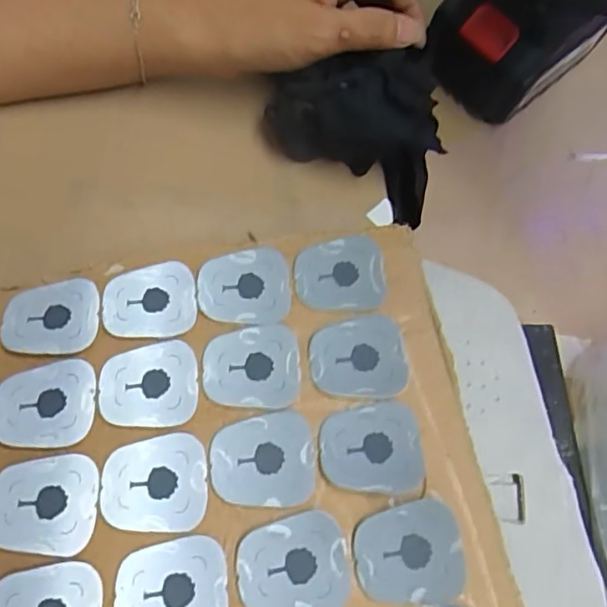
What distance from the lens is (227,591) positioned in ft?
0.68

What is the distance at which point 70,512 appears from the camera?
216 mm

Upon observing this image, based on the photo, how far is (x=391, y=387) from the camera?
0.23 m

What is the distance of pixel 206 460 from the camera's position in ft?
0.73

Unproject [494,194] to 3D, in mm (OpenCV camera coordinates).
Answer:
(118, -68, 354)

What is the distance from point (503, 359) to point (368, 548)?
0.10 meters

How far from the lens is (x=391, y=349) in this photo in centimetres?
23.8

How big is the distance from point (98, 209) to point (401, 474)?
0.21 meters

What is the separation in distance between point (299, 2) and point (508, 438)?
0.23 meters

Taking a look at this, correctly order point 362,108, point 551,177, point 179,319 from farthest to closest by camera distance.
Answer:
point 551,177 > point 362,108 > point 179,319

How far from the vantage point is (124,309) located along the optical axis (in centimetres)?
24.2

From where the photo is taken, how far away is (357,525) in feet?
0.71

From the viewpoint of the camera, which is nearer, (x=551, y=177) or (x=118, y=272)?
(x=118, y=272)

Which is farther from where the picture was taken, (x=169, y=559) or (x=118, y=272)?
(x=118, y=272)

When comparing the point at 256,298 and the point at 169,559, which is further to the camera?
the point at 256,298

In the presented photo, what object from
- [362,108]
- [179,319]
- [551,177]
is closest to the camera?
[179,319]

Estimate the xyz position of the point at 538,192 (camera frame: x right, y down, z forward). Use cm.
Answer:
(14.7, -7.0, 36.0)

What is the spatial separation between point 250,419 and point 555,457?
4.82 inches

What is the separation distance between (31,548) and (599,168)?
14.79 inches

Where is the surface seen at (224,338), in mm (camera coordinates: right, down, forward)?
(-33, 14, 237)

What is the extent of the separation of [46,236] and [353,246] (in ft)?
0.55

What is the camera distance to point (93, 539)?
21.2cm

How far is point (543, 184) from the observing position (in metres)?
0.36
